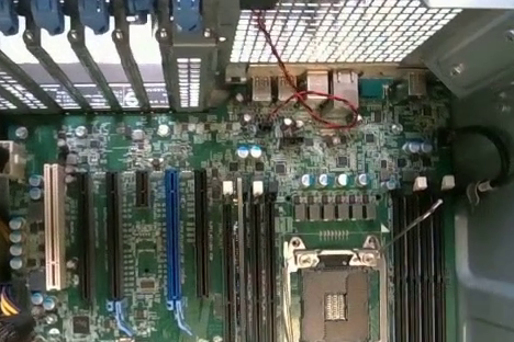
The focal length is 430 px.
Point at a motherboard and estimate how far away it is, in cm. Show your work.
Pixel: (176, 235)
Endpoints: (10, 262), (453, 248)
Size in pixels = sqrt((453 - 10)^2 + (262 - 248)^2) = 443 px
Actual size ≈ 31.9 cm
Depth = focal length * actual size / size in pixels = 430 * 31.9 / 443 = 31.0 cm
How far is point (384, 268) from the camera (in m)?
0.315
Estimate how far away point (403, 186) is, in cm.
30.2
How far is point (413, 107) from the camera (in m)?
0.318
